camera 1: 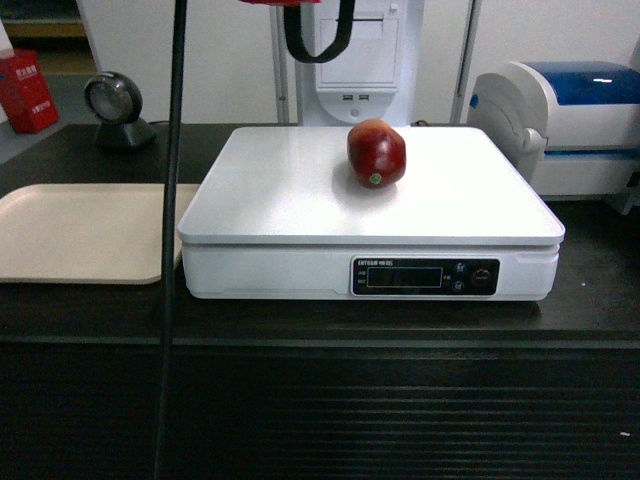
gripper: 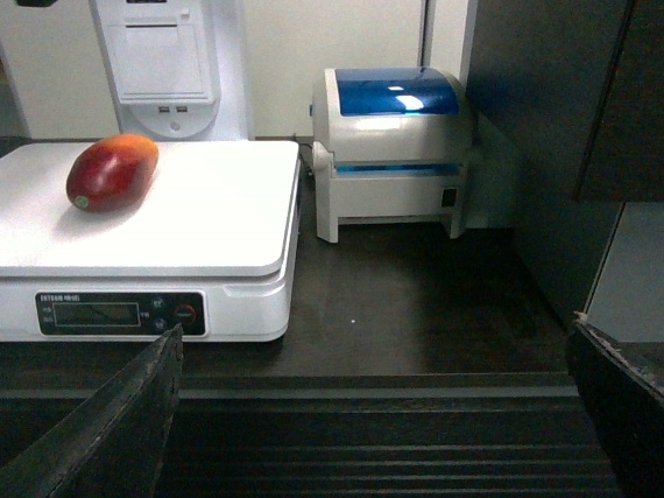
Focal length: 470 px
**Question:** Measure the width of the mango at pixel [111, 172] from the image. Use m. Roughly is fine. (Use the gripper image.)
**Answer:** 0.07m

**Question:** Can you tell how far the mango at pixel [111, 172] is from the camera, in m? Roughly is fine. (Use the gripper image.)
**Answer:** 0.40m

